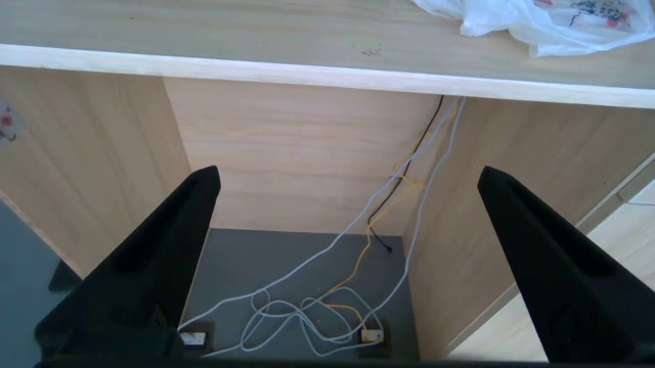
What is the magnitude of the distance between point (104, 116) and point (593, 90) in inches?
28.47

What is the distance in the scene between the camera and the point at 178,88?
857 mm

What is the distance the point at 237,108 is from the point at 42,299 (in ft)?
2.789

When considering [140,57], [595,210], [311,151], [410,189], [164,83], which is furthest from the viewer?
[410,189]

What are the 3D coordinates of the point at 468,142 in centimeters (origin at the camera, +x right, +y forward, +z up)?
(32.9, 81.5, 11.9)

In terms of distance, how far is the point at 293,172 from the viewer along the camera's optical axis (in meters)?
1.074

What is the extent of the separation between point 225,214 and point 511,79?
1101 mm

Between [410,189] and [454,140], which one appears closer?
[454,140]

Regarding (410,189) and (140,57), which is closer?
(140,57)

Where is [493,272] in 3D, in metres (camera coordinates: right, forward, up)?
(0.329, 0.690, -0.160)

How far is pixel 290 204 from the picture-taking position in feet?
3.913

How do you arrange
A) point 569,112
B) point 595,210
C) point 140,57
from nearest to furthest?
point 140,57, point 595,210, point 569,112

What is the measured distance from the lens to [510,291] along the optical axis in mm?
632

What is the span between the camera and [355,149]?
1.002 meters

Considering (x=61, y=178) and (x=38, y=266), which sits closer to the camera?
(x=61, y=178)

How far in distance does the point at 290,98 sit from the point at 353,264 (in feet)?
2.114

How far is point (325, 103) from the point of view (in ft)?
2.914

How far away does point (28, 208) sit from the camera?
0.478m

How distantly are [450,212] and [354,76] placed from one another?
710 millimetres

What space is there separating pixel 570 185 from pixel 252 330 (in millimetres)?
944

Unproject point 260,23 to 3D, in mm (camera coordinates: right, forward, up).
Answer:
(-66, 326, 162)

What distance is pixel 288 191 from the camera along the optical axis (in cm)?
114.1

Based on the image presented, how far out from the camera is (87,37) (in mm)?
278
